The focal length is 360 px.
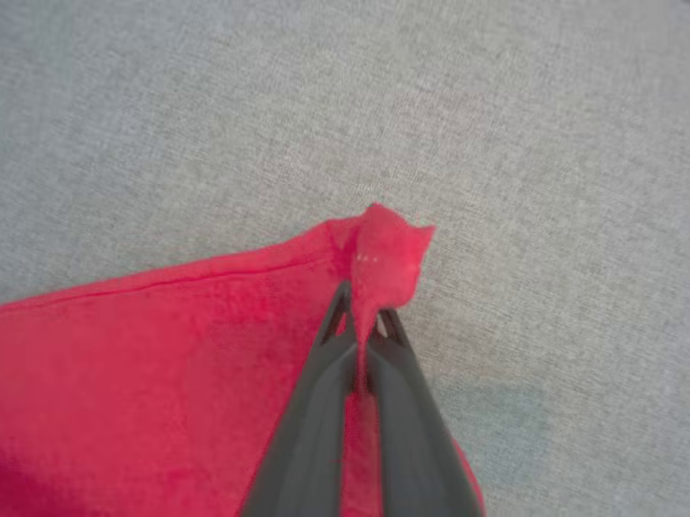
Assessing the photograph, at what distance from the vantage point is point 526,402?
142mm

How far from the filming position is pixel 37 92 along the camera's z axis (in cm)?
14.4

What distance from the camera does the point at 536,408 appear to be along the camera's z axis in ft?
0.467

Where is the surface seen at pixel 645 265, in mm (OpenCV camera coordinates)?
(126, 3, 144)

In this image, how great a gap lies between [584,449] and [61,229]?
23.5cm

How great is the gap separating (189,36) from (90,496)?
7.42 inches

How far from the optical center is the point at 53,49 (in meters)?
0.145

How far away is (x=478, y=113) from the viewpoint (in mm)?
146

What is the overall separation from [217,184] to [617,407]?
0.189m

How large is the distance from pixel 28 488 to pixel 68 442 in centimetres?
2.4

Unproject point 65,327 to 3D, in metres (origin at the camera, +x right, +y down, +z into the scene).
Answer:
(-0.109, 0.027, 0.135)

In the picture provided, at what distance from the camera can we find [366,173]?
144 millimetres

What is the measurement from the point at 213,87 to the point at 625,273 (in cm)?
18.9

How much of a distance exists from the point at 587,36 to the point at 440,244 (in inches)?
4.61

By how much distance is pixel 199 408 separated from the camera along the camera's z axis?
129mm

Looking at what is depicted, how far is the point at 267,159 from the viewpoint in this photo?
0.471 feet

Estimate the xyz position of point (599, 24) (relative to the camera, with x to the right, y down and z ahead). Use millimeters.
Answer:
(115, -106, 153)

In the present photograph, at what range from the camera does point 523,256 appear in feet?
0.471
